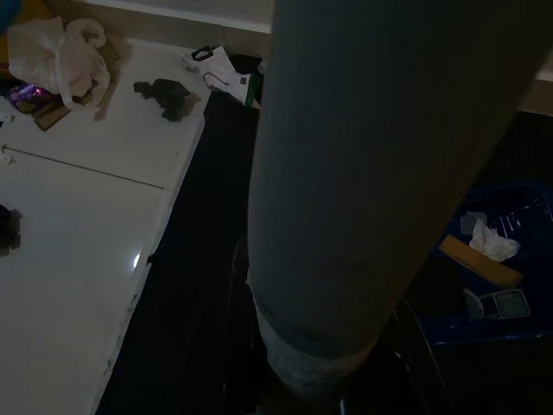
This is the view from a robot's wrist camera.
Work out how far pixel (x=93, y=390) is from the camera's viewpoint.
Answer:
~632 millimetres
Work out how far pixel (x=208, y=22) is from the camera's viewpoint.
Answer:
~713 millimetres
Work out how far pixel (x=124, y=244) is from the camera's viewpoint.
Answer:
~719 millimetres
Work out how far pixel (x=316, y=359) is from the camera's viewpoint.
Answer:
~63 millimetres
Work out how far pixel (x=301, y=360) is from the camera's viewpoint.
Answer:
~63 millimetres
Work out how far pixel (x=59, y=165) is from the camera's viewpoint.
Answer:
~789 millimetres
